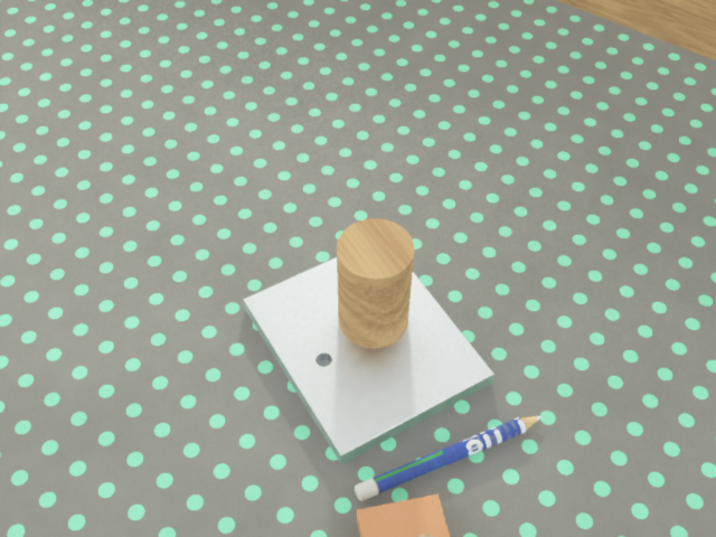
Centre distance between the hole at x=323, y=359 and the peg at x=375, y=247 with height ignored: 38 mm
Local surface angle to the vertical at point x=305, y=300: 90°
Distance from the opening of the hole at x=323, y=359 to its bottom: 7 mm
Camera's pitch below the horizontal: 52°
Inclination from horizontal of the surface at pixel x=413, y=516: 0°
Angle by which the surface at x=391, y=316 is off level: 90°
